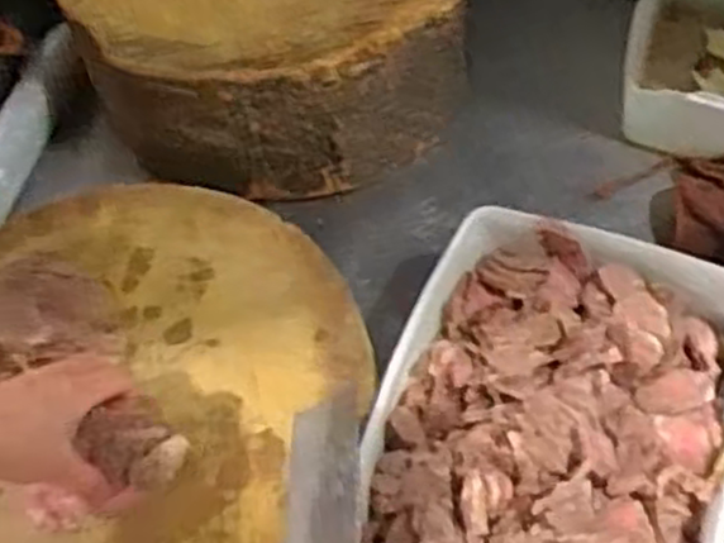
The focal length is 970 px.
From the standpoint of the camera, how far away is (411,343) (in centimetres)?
77.4

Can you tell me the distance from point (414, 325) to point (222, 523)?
0.656ft

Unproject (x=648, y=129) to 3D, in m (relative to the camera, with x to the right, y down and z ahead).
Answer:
(0.285, -0.140, 0.932)

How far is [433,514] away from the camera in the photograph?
68.5cm

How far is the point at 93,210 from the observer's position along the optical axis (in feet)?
2.823

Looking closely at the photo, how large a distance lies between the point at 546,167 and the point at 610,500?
385mm

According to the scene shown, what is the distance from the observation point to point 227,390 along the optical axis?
76.7 cm

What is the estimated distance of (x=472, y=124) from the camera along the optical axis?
976mm

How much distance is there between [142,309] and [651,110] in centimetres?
50.4

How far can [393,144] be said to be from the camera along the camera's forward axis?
93.8 centimetres

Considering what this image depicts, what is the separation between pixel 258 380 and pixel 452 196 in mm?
295

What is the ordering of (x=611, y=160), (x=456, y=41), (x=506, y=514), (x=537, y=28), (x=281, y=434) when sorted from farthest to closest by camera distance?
(x=537, y=28) > (x=611, y=160) > (x=456, y=41) > (x=281, y=434) > (x=506, y=514)

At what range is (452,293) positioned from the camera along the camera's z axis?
0.811m

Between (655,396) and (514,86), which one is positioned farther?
(514,86)

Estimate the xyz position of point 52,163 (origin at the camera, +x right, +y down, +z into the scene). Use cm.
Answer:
(-30.0, -10.6, 96.9)

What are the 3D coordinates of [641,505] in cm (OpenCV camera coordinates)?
(19.8, 16.5, 68.5)

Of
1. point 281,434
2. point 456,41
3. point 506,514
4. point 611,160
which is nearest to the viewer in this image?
point 506,514

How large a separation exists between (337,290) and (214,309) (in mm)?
99

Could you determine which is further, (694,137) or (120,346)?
(694,137)

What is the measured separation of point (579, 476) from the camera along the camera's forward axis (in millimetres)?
669

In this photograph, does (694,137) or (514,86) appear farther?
(514,86)

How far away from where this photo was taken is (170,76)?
0.838 meters

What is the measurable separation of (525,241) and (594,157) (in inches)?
7.82
